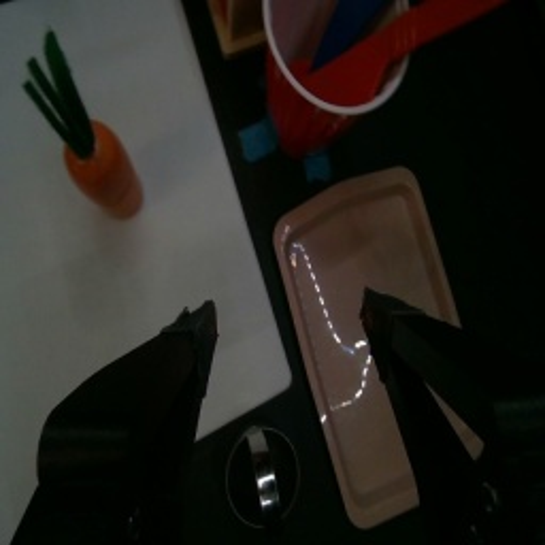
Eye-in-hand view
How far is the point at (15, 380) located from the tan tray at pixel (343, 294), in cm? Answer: 28.1
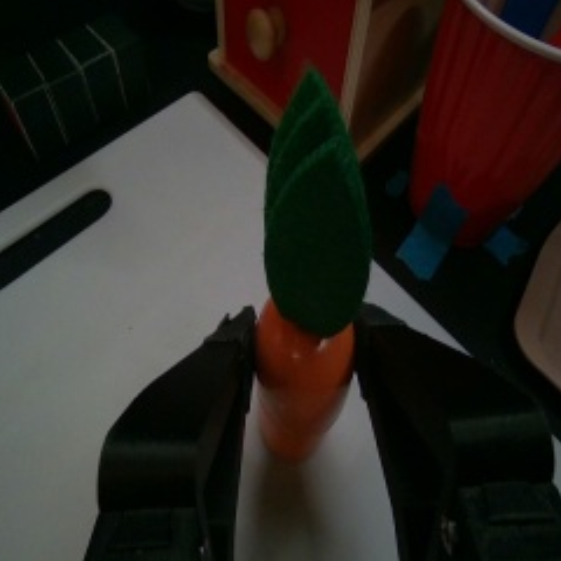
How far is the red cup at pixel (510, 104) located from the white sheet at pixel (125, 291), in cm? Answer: 22.3
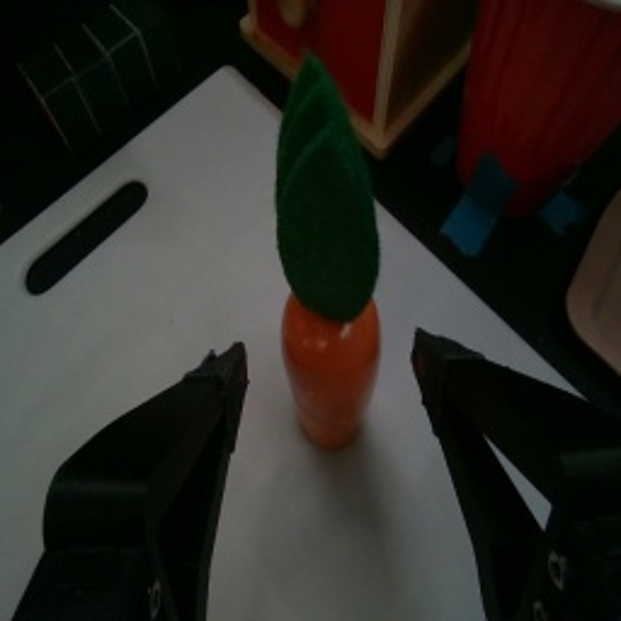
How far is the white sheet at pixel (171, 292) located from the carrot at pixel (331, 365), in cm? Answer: 13.5
